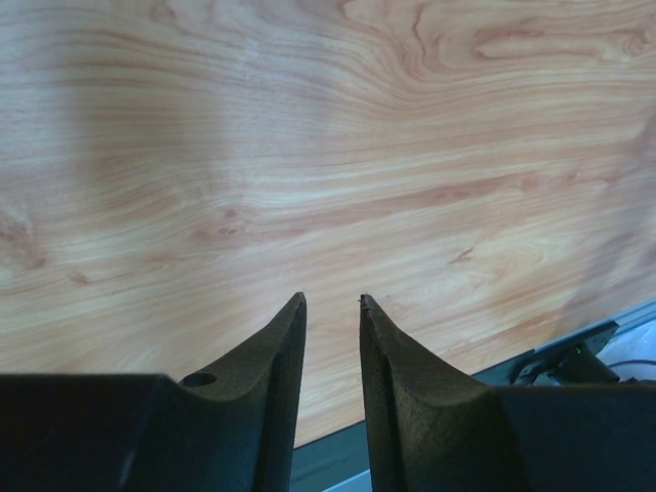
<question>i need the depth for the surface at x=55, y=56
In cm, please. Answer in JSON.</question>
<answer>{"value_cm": 14.0}</answer>
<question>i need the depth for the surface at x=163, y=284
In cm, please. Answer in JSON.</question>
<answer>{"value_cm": 21.5}</answer>
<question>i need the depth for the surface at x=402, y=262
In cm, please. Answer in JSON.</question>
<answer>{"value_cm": 29.4}</answer>
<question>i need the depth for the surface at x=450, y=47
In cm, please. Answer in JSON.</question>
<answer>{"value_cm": 20.6}</answer>
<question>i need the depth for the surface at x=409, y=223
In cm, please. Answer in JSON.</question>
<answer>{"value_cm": 27.2}</answer>
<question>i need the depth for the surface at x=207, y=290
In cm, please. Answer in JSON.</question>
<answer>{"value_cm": 23.1}</answer>
